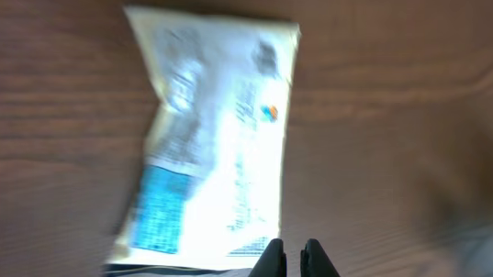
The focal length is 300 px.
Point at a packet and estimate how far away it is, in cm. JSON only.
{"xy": [202, 223], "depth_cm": 25.0}
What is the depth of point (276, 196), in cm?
27.8
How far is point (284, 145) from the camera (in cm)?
27.9
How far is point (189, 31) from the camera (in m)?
0.238
